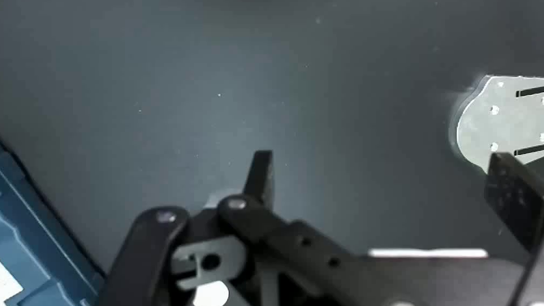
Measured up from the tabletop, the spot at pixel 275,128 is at 0 centimetres.
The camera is 62 centimetres above the tabletop.
